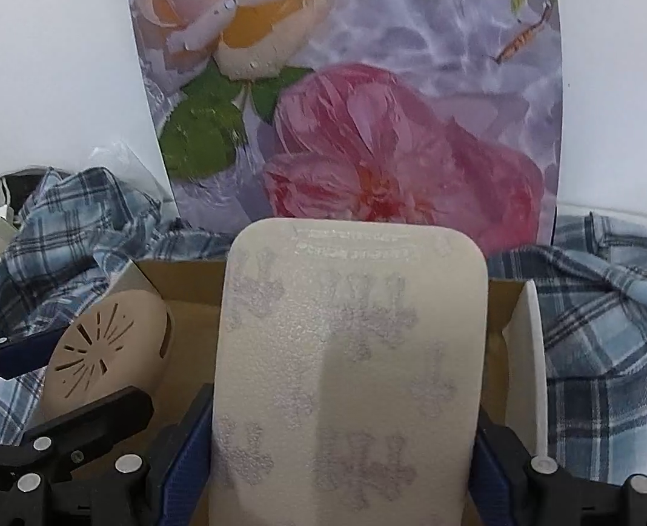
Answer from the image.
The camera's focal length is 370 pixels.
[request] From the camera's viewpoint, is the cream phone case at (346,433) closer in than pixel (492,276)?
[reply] Yes
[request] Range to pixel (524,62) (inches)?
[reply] I'd estimate 5.4 inches.
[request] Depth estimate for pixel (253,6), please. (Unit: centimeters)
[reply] The camera is 18.4 centimeters from pixel (253,6).
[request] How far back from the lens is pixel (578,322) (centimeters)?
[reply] 14.7 centimeters from the camera.
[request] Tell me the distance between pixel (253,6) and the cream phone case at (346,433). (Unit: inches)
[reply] It's about 8.9 inches.
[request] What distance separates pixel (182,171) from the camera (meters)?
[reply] Close to 0.283 meters.
